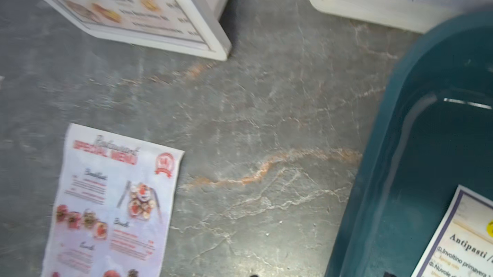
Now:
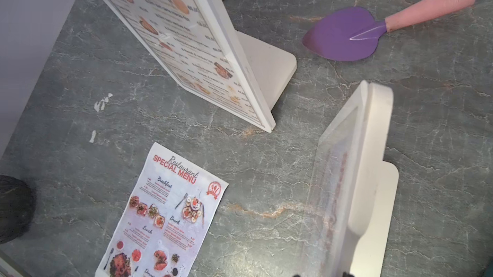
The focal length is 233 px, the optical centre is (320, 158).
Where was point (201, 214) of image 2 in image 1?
[155, 204]
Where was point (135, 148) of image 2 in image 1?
[47, 139]
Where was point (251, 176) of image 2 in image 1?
[213, 131]
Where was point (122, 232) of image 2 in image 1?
[55, 259]
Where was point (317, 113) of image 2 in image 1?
[289, 13]
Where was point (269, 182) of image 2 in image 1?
[241, 133]
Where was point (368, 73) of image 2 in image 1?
out of view
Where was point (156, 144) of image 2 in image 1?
[73, 126]
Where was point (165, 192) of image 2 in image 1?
[100, 188]
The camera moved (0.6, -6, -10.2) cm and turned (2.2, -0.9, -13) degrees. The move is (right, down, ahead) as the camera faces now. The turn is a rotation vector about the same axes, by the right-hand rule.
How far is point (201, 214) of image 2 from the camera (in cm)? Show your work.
Match in image 1: (155, 204)
Lens distortion: small
Without the rotation = (155, 204) rotated by (-2.2, 0.9, 13) degrees = (153, 175)
Parallax in x = 153 - 201 = -48 px
Pixels from centre = 153 - 320 = -167 px
Depth = (focal length * move right - pixels from centre * move ahead) / parallax = (233 * 0.6 - (-167) * (-10.2)) / (-48) = (139.8 - 1703.4) / (-48) = -1563.6 / (-48) = 32.6 cm
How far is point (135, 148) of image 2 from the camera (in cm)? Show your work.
Match in image 1: (47, 139)
Lens distortion: small
Without the rotation = (47, 139) rotated by (-2.2, 0.9, 13) degrees = (67, 89)
Parallax in x = 67 - 135 = -68 px
Pixels from centre = 67 - 320 = -253 px
Depth = (focal length * move right - pixels from centre * move ahead) / parallax = (233 * 0.6 - (-253) * (-10.2)) / (-68) = (139.8 - 2580.6) / (-68) = -2440.8 / (-68) = 35.9 cm
